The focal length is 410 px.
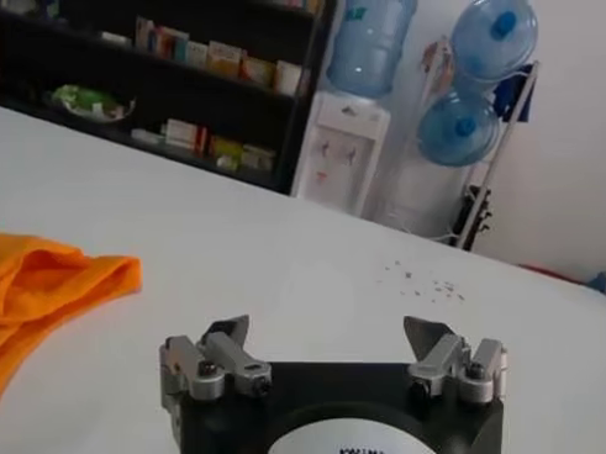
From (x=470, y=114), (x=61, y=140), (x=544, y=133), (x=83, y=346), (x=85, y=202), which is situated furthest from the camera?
(x=544, y=133)

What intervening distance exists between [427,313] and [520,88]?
1.295 meters

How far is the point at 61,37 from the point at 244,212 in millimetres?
1950

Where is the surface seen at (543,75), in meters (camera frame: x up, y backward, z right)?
(0.638, -1.683, 1.017)

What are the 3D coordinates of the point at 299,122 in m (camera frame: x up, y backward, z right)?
(0.478, -1.857, -0.017)

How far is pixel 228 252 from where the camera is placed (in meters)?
0.466

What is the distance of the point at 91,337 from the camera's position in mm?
302

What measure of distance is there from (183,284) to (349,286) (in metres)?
0.184

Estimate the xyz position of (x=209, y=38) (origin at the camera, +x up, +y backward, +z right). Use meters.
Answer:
(0.856, -1.840, -0.427)

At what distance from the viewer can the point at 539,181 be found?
6.052ft

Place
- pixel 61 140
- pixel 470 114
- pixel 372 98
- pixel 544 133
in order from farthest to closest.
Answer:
1. pixel 544 133
2. pixel 372 98
3. pixel 470 114
4. pixel 61 140

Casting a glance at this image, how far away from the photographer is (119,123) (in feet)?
6.434

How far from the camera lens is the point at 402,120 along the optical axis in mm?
1842

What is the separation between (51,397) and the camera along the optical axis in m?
0.250

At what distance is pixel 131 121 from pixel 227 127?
0.504 meters

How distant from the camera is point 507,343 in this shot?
1.422 ft

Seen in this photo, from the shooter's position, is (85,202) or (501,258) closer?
(85,202)

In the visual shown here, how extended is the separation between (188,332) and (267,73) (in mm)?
1623

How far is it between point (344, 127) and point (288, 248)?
43.00 inches

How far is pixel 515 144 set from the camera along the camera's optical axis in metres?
1.804

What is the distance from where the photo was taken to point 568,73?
166.5cm

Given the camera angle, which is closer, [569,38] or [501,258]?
[569,38]

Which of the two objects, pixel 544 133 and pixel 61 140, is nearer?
pixel 61 140
